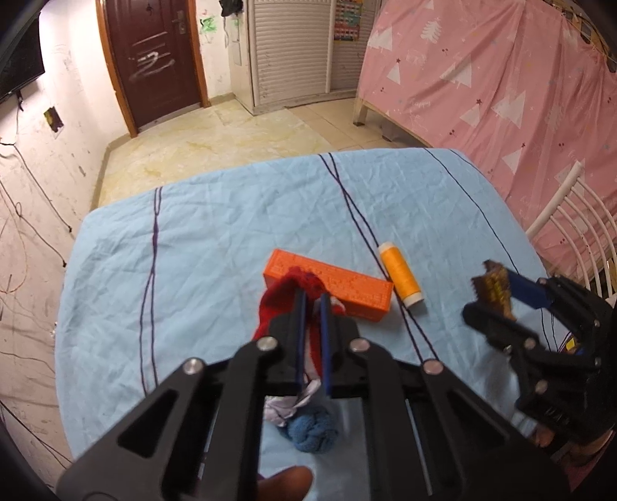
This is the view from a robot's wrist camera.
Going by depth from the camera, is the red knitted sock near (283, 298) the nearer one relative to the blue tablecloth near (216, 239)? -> Yes.
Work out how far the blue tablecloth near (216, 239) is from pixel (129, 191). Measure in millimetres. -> 1670 millimetres.
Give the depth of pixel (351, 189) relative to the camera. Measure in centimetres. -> 24.6 centimetres.
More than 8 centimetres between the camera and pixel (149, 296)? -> Yes.
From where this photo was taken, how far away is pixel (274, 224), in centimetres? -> 21.6 centimetres.
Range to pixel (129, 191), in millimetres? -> 1294 millimetres.
